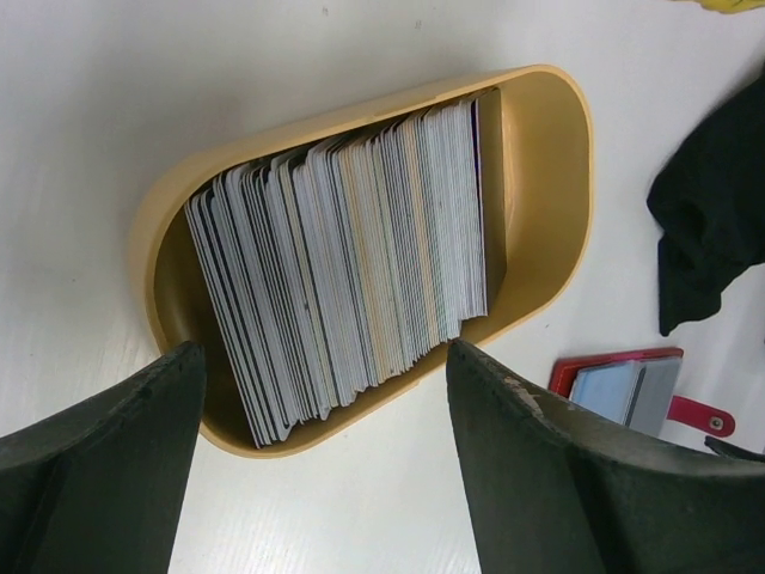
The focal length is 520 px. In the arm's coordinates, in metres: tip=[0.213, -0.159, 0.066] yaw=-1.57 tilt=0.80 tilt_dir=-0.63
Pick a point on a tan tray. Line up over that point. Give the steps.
Tan tray: at (534, 113)
Where the gripper would land: (290, 331)
Gap right in the image ≈ 0.127 m
Gap up in the image ≈ 0.072 m
Image right, in the arm's axes = (cos(yaw), sin(yaw)) = (cos(-1.57), sin(-1.57)) = (0.001, -1.000)
Image up, in the arm's axes = (-sin(yaw), cos(yaw)) = (1.000, 0.001)
Move = gap right * image right + gap up * image up = 0.127 * (0.001, -1.000) + 0.072 * (1.000, 0.001) = (0.072, -0.127) m
Target = tip + move = (0.213, -0.159) + (0.072, -0.127) = (0.285, -0.286) m
Length of the move = sqrt(0.072^2 + (-0.127)^2) = 0.146 m
Lined up before moving (within 0.02 m)? 0.146 >= 0.02, so no
